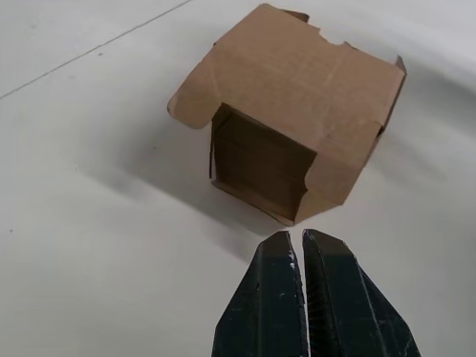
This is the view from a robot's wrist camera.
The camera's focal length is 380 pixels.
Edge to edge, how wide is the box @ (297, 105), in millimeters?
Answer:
Maybe 91 mm.
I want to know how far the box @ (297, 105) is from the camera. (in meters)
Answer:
Estimated at 0.176 m.
